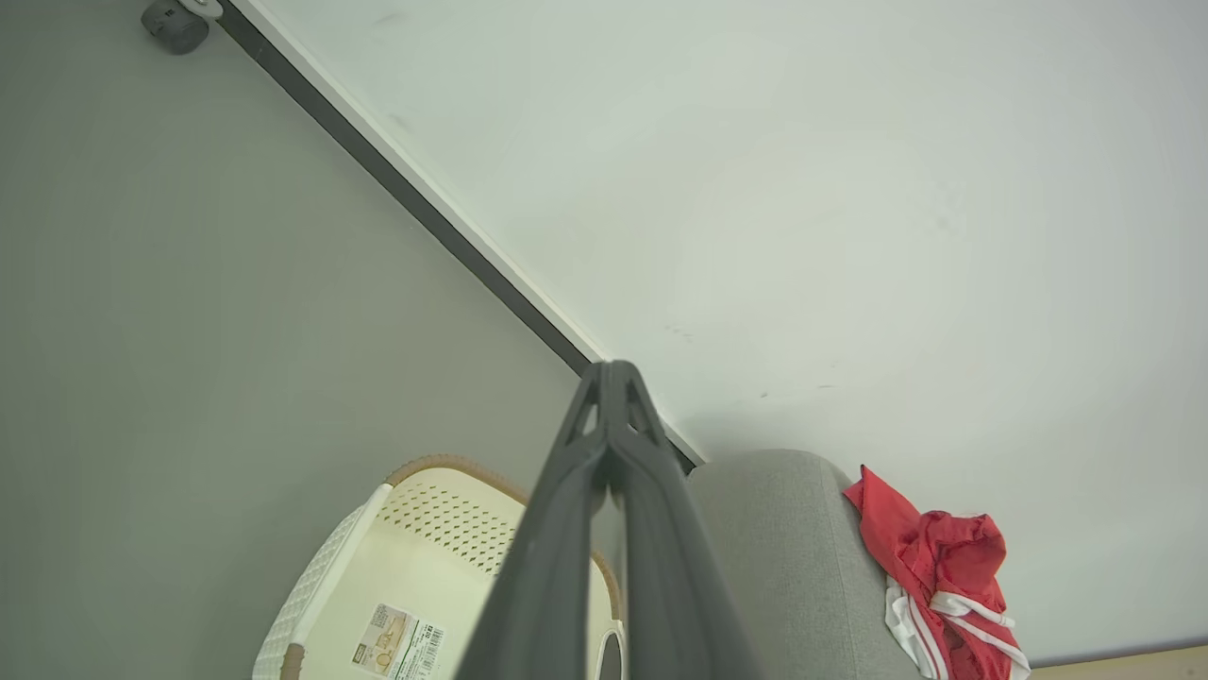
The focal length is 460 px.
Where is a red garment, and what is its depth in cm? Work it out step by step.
Position in the image: (937, 551)
Endpoints: (902, 589), (1005, 545)
Size in pixels = sqrt((1005 - 902)^2 + (589 - 545)^2) = 112 px
Physical size ≈ 12.1 cm
Distance = focal length * physical size / size in pixels = 460 * 12.1 / 112 = 49.7 cm
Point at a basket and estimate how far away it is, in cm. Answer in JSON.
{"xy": [388, 598], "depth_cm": 45.9}
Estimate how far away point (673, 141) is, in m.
0.54
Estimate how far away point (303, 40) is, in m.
0.53
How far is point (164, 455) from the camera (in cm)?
36.1
